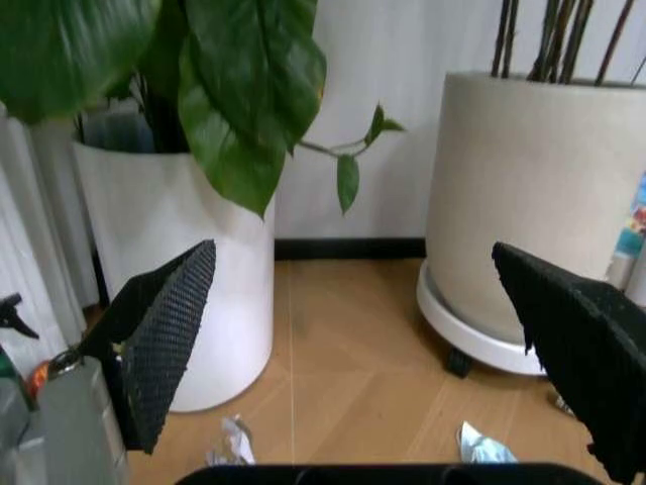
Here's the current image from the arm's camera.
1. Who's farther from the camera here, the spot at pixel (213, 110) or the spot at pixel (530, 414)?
the spot at pixel (530, 414)
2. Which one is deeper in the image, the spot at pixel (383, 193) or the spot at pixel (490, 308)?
the spot at pixel (383, 193)
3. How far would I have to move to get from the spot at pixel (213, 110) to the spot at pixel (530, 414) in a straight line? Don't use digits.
seven hundred eighty-eight millimetres
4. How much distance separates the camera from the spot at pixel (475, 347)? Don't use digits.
seven hundred forty millimetres
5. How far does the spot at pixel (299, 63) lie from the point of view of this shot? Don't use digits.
four hundred thirty-seven millimetres
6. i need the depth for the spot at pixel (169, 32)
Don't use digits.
four hundred sixteen millimetres
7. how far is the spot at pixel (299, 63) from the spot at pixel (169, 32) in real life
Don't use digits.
one hundred sixty-nine millimetres
